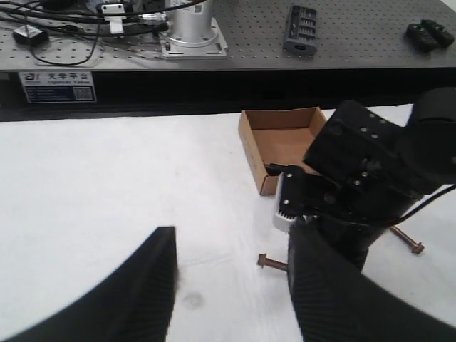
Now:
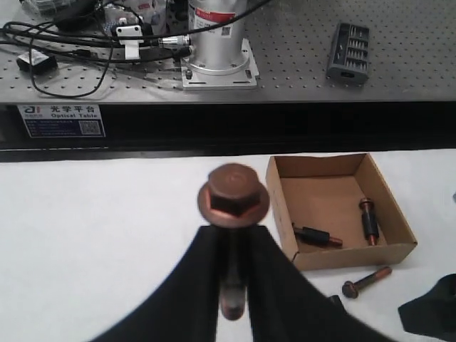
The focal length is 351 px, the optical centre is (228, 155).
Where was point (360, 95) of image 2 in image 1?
[311, 63]
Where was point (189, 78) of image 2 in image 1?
[168, 49]
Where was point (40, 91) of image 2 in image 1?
[39, 60]
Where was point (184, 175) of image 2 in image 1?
[169, 130]
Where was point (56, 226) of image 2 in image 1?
[66, 170]
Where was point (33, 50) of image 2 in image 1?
[27, 25]
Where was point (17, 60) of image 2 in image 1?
[13, 34]
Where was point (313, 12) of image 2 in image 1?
out of view
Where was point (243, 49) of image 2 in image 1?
[212, 26]
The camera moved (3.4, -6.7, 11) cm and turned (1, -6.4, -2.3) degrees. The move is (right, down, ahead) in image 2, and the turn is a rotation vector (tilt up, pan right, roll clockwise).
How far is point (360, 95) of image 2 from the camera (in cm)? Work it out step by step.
In image 1: (311, 63)
Lens distortion: small
Without the rotation = (311, 63) rotated by (-1, 6.4, 2.3) degrees = (357, 71)
Shift in y = 71 - 95 = -24 px
Pixels from centre = 71 - 155 = -84 px
Depth = (focal length · move down - pixels from centre · move ahead) / shift = (351 · (-6.7) - (-84) · 11) / (-24) = (-2351.7 - (-924)) / (-24) = -1427.7 / (-24) = 59.5 cm
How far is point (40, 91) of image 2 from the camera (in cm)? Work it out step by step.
In image 1: (39, 60)
Lens distortion: small
Without the rotation = (39, 60) rotated by (-1, 6.4, 2.3) degrees = (91, 65)
Shift in x = 91 - 40 = 51 px
Pixels from centre = 91 - 228 = -137 px
Depth = (focal length · move right - pixels from centre · move ahead) / shift = (351 · 3.4 - (-137) · 11) / 51 = (1193.4 - (-1507)) / 51 = 2700.4 / 51 = 52.9 cm
